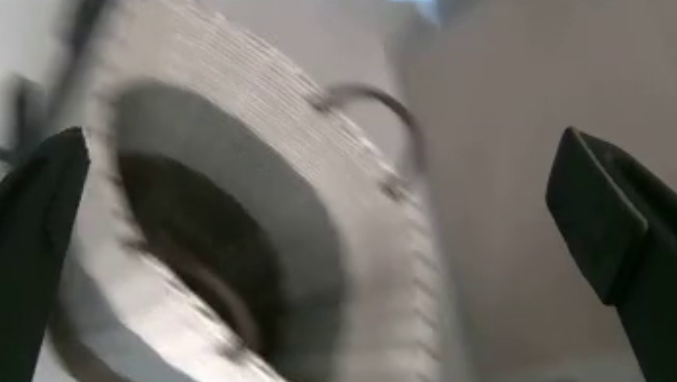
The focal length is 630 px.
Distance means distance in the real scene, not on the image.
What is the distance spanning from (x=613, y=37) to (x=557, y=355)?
581 mm

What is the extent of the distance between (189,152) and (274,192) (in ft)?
0.455

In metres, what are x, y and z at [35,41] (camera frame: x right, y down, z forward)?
(-0.520, -0.256, 1.021)

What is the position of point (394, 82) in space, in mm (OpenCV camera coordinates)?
(130, -260, 1516)

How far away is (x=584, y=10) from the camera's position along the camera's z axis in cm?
120.2

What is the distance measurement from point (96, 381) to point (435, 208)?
820mm

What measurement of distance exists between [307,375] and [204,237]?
0.291 metres

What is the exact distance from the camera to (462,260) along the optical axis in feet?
4.441

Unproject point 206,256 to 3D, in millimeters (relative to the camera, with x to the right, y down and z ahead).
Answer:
(-214, 106, 1002)

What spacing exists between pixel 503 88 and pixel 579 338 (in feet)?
1.643

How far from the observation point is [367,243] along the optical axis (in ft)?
2.661

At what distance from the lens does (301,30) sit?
139.2 centimetres

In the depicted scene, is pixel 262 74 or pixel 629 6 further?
pixel 629 6

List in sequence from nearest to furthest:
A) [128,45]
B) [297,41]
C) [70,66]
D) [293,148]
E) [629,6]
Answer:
[70,66]
[128,45]
[293,148]
[629,6]
[297,41]

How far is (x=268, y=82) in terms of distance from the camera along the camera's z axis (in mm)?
753

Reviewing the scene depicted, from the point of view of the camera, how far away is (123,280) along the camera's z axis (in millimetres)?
584

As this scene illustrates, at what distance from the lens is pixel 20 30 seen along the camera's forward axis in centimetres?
101.2

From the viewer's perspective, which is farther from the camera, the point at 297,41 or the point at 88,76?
the point at 297,41

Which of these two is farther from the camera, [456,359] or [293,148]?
[456,359]

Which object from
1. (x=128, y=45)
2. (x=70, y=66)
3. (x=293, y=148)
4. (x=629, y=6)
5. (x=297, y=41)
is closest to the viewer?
(x=70, y=66)

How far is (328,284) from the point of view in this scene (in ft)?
2.854

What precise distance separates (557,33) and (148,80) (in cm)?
81.7

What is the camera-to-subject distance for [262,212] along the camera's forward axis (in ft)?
3.056
